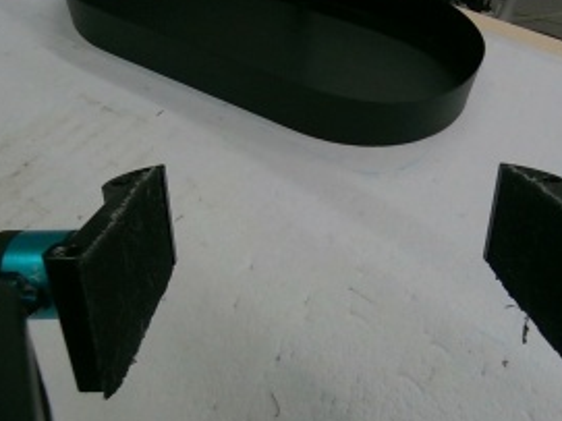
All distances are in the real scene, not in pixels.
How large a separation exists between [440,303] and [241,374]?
0.086 metres

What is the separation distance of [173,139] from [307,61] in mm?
116

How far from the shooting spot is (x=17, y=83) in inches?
10.72

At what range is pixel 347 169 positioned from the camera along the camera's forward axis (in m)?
0.236

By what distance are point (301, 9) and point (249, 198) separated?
20.5 centimetres

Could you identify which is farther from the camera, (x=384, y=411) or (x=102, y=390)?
(x=384, y=411)

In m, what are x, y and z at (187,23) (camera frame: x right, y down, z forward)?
(-0.067, -0.135, 0.330)

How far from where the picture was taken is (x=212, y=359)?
0.165m

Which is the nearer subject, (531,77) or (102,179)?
(102,179)

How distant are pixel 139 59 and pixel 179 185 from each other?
11.0cm

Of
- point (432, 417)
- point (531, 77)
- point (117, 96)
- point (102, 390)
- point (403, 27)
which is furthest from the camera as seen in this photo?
point (403, 27)

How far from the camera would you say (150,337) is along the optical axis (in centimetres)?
17.0

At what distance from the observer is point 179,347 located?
0.168m

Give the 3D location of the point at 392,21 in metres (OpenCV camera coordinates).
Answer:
(0.084, -0.141, 0.337)

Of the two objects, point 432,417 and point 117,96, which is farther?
point 117,96

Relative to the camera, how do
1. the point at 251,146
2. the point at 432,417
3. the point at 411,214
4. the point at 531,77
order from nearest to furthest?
the point at 432,417 → the point at 411,214 → the point at 251,146 → the point at 531,77

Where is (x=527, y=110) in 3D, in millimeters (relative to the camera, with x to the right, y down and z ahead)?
(156, -63, 280)

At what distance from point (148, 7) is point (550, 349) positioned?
33.7 cm

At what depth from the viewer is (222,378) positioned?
0.160 metres

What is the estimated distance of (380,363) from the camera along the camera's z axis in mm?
166

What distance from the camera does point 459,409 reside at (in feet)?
0.512

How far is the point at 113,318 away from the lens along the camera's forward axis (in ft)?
0.262

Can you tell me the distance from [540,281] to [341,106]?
0.161 m
